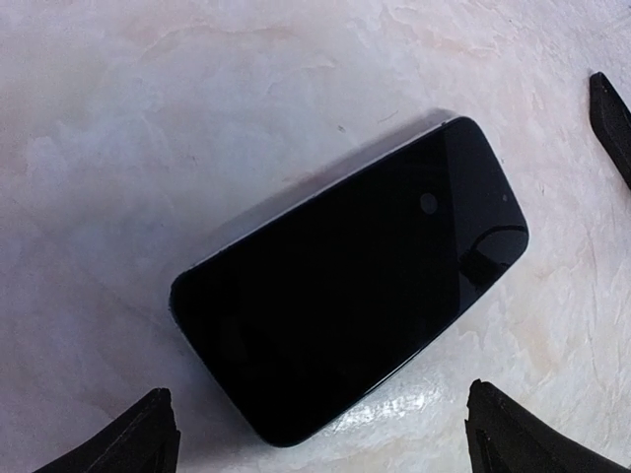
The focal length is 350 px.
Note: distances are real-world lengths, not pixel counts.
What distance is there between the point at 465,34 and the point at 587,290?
0.177m

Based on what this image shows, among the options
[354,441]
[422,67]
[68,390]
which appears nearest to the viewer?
[68,390]

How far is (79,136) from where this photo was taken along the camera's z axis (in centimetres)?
9.8

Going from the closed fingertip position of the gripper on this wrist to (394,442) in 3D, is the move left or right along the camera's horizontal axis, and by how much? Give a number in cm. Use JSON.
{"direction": "right", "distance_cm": 3.1}

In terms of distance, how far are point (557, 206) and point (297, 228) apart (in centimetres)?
16.1

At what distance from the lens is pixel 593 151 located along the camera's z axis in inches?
7.79

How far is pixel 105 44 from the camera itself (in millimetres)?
102

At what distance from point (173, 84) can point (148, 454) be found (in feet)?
0.398

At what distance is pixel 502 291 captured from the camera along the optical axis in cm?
15.0

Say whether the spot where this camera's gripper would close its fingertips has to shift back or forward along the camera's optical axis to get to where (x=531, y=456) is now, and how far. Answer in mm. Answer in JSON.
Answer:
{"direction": "back", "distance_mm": 36}

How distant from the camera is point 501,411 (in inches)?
2.94

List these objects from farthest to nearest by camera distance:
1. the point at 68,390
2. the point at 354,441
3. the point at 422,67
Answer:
the point at 422,67
the point at 354,441
the point at 68,390

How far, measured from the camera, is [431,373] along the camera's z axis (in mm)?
134

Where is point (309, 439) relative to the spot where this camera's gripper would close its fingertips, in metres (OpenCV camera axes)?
(-0.004, 0.024, 0.021)

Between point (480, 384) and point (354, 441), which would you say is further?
point (354, 441)

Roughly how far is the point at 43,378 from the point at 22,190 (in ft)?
0.215

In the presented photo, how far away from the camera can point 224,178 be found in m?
0.114

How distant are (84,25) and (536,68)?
25.6 centimetres

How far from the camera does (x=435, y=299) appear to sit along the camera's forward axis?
0.127 metres

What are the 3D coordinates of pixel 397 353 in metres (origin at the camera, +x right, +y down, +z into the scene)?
(0.029, 0.042, 0.120)

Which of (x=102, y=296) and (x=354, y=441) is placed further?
(x=354, y=441)

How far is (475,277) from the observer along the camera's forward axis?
0.134 m

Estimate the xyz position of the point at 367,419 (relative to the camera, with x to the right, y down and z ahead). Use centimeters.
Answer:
(2.0, 7.1, 12.3)

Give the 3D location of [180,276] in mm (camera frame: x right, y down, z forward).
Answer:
(-41, 12, 100)

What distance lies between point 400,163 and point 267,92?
0.056 m

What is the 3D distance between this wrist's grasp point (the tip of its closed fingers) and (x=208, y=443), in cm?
4.6

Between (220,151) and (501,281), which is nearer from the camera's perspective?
(220,151)
